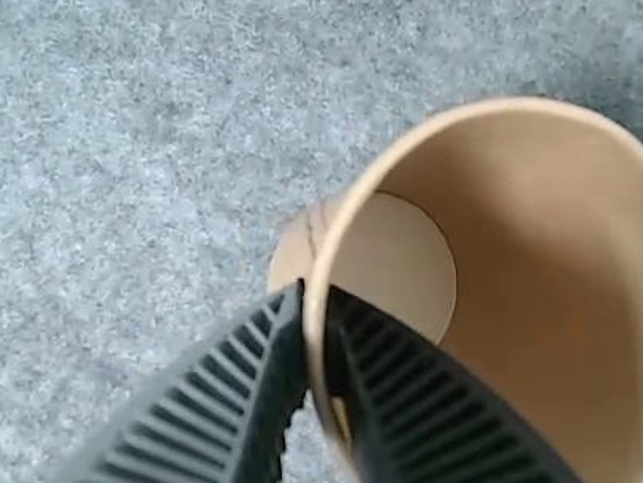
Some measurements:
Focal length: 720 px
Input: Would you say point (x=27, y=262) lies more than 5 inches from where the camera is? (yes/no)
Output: yes
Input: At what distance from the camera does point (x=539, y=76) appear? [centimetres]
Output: roughly 19.2 centimetres
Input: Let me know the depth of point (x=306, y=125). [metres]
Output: roughly 0.195 metres
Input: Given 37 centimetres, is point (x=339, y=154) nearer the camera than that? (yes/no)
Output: yes
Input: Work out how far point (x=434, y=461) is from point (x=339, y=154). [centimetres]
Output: roughly 11.9 centimetres
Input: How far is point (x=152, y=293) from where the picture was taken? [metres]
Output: roughly 0.200 metres
